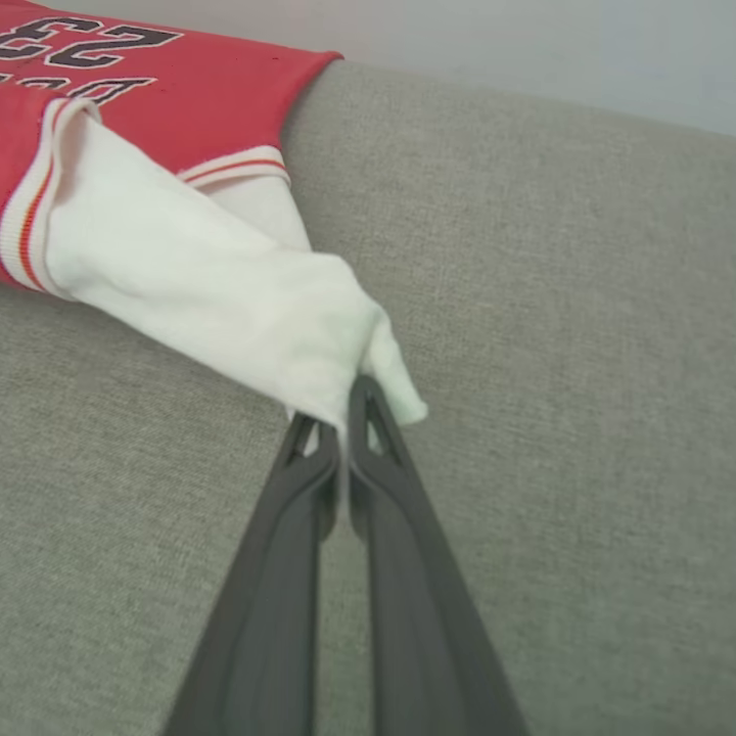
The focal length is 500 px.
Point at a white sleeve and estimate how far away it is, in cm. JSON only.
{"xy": [241, 318], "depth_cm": 11.0}
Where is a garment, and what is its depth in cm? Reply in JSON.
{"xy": [191, 90], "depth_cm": 23.3}
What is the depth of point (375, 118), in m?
0.24
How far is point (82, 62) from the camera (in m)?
0.25
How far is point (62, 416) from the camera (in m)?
0.15
